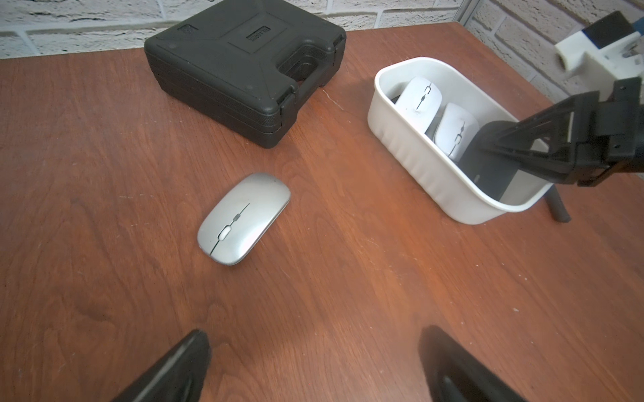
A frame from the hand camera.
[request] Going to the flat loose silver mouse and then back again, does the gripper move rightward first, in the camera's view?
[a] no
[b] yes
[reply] [a] no
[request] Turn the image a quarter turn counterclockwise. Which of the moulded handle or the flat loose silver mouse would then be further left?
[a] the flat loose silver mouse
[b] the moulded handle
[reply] [b] the moulded handle
